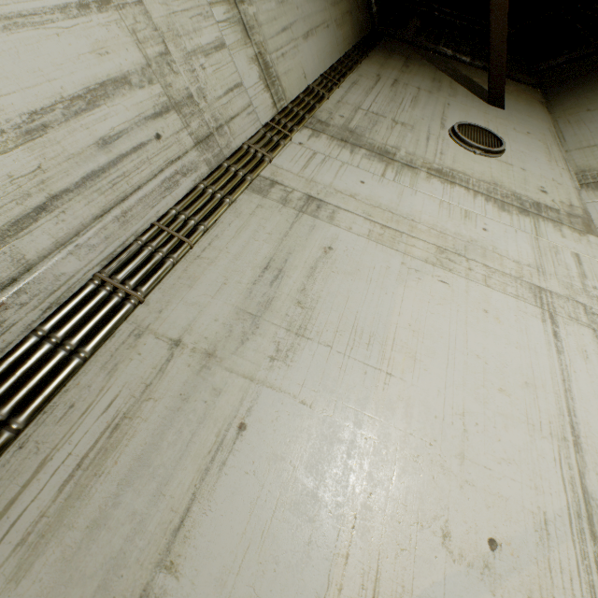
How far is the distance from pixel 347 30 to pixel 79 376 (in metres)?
7.15

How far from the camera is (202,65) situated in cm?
269

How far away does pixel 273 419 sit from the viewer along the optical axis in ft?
5.44

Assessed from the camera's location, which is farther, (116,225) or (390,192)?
(390,192)

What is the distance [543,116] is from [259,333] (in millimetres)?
7192

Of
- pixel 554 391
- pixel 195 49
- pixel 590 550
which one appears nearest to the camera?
pixel 590 550

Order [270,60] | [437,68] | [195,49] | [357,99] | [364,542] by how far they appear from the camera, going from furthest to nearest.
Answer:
[437,68]
[357,99]
[270,60]
[195,49]
[364,542]

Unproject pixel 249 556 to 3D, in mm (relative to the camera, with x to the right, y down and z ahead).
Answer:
(-219, 1129, 1312)

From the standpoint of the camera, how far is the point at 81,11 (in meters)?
1.88

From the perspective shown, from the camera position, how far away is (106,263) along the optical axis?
1986 millimetres

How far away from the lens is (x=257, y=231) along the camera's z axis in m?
2.49

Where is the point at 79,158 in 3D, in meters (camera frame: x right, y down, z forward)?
(-1.36, -0.88, 1.86)

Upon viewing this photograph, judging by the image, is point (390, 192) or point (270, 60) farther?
point (270, 60)

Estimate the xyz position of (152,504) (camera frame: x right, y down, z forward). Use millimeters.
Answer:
(-662, 929, 1354)

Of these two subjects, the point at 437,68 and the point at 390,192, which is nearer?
the point at 390,192

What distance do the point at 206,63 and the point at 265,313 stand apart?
2.43m

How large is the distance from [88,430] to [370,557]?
1.48 metres

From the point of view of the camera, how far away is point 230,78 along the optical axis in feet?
9.82

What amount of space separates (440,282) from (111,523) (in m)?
2.61

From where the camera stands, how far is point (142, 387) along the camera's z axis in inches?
64.2

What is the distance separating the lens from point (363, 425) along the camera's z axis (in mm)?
1727

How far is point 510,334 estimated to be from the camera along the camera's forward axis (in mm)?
2336

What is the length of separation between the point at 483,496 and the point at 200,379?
168 cm
